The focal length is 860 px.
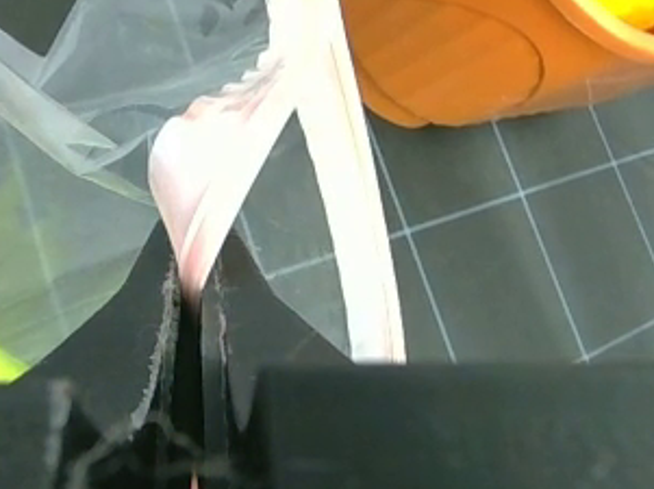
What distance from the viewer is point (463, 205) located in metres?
0.538

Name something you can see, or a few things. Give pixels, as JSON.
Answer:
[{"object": "zipper", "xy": [270, 105]}]

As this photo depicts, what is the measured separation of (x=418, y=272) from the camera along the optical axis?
1.649 ft

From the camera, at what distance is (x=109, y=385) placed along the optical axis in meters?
0.082

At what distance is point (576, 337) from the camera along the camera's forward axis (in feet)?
1.859

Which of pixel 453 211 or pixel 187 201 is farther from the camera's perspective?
pixel 453 211

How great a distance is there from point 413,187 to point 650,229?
0.709ft

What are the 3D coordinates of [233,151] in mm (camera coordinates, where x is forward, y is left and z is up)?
(125, 14, 14)

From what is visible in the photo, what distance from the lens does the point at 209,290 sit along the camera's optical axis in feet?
0.378

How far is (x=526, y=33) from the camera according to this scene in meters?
0.398

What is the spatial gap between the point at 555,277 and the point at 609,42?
0.220 m

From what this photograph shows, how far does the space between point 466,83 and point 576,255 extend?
187 millimetres

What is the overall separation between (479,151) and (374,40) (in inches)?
4.95

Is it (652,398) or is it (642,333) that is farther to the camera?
(642,333)

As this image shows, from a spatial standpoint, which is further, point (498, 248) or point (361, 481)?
point (498, 248)

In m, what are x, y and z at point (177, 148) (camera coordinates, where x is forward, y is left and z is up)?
(0.124, 0.022, 0.014)

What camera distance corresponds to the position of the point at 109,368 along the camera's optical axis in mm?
86

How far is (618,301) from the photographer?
1.967 feet
